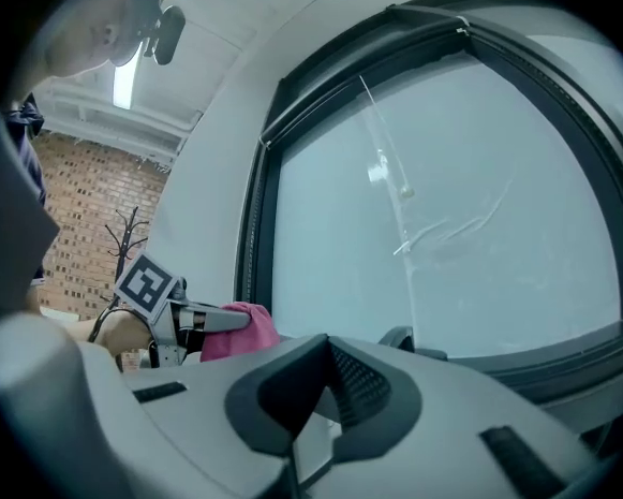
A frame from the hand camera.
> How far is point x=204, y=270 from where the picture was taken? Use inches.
18 in from the camera.
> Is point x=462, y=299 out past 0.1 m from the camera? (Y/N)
Y
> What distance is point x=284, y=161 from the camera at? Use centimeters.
Roughly 63 cm from the viewpoint.
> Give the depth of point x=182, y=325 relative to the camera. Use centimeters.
The depth is 17 cm.
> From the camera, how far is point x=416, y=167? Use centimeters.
26 cm or so.
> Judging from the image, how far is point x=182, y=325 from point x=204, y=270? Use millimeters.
Roughly 326 mm.
